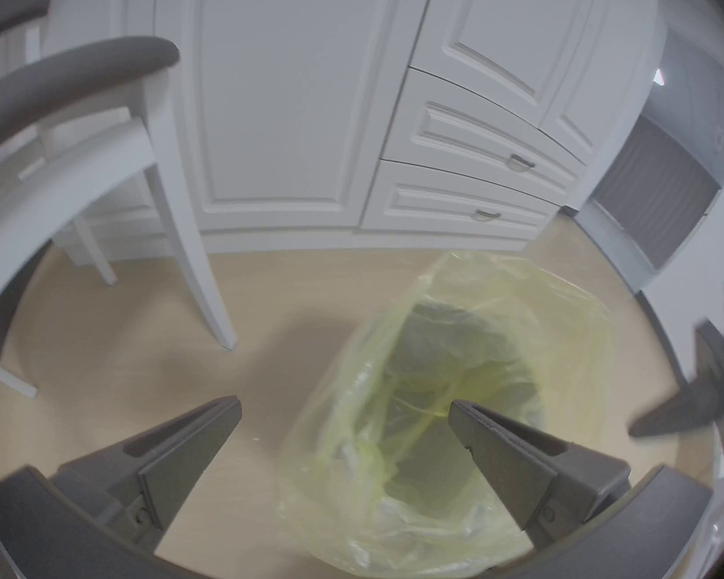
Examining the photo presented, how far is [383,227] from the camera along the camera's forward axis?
58.8 cm

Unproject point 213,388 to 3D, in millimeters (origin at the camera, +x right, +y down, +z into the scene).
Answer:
(-253, 173, 332)

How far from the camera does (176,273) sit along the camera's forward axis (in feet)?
1.460

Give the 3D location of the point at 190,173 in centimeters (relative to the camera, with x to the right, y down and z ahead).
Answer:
(-31.3, -21.7, 33.1)

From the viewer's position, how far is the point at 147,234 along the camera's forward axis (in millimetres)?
388

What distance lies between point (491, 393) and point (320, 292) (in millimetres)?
392

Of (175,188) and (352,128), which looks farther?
(352,128)

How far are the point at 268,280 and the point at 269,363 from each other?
198 millimetres

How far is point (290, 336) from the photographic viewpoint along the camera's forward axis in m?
0.434

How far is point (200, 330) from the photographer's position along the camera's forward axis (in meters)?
0.386

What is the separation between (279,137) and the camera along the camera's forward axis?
34.2cm

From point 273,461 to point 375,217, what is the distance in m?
0.544

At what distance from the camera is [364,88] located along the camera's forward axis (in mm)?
311

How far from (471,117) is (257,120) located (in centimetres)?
41.6

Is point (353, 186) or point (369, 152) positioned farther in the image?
point (353, 186)

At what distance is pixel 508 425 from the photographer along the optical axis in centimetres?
6.6

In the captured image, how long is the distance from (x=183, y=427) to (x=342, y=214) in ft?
1.696

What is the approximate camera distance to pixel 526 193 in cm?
61.1

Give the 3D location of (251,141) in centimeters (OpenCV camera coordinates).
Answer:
(-18.8, -25.8, 33.1)

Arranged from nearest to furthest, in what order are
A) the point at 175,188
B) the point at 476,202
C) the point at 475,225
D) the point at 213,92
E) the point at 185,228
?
the point at 175,188 < the point at 185,228 < the point at 213,92 < the point at 476,202 < the point at 475,225

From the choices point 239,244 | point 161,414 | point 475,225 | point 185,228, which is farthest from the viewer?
point 475,225

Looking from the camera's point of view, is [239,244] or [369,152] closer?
[369,152]

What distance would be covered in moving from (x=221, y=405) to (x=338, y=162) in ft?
1.473
